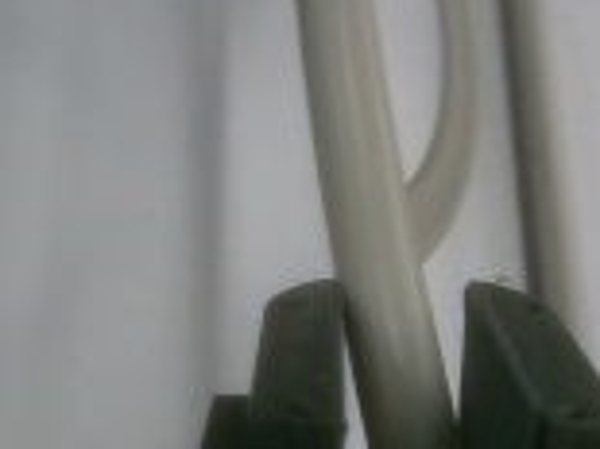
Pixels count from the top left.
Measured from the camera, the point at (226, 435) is 3.2 inches away.
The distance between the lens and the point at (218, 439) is 3.1 inches.
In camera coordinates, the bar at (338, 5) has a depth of 3.7 inches.
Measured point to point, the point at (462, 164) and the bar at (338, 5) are 4.3 inches apart.
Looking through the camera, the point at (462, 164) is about 7.8 inches away.
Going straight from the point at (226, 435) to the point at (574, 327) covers 4.8 inches.
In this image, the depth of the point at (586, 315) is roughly 7.2 inches.
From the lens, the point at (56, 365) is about 7.2 inches away.
